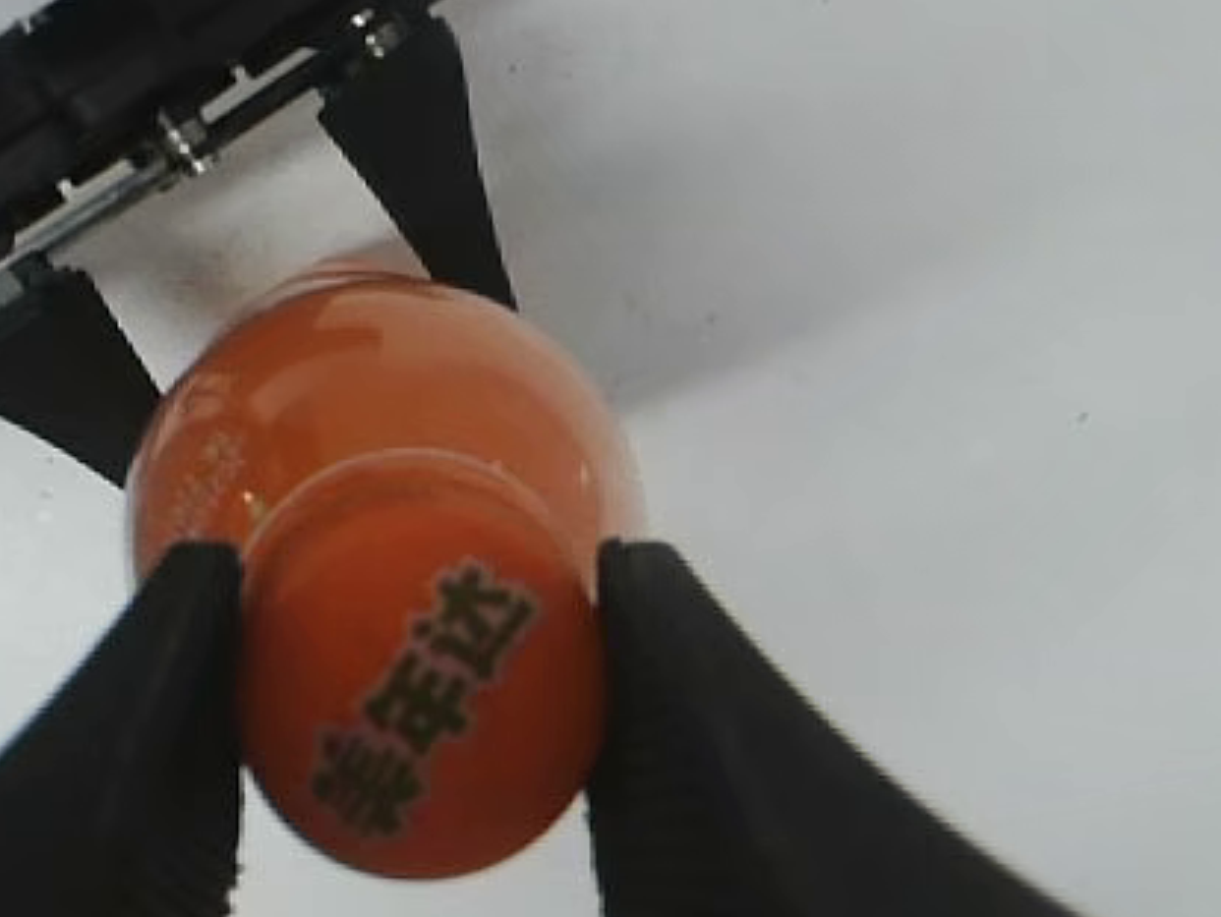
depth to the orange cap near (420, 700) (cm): 10
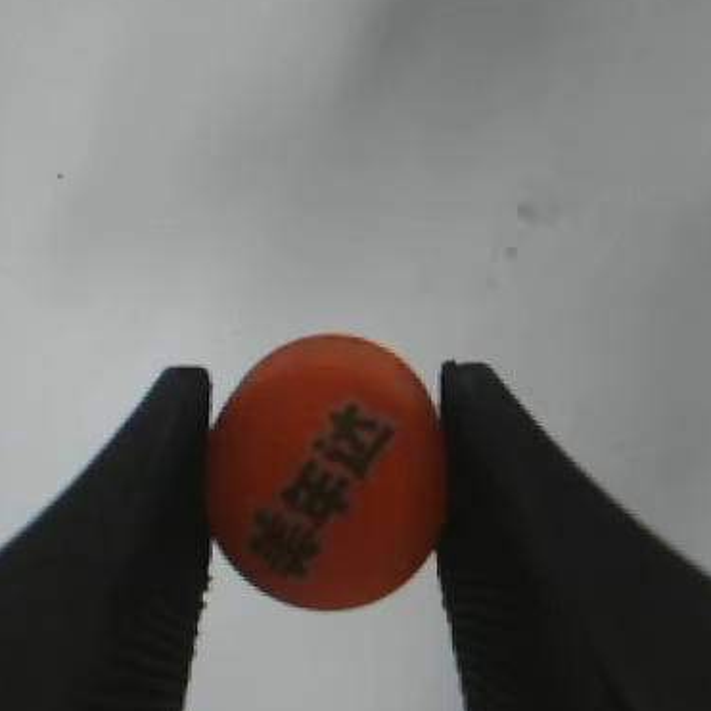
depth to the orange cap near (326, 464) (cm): 10
